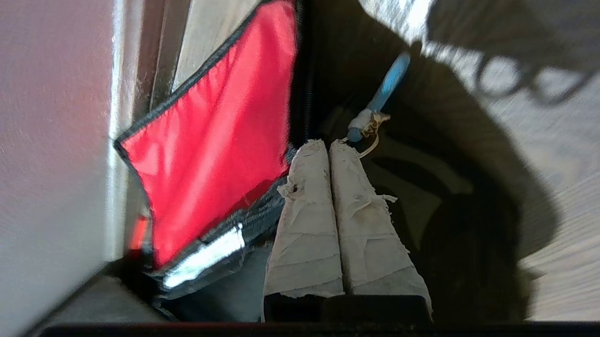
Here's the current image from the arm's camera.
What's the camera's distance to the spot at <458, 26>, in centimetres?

22.0 centimetres

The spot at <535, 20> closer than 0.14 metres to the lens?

no

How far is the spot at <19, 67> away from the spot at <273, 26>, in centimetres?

20.4 centimetres

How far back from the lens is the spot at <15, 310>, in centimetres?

50.8 centimetres

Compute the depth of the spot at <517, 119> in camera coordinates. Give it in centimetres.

23.4 centimetres

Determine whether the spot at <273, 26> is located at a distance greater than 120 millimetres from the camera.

yes

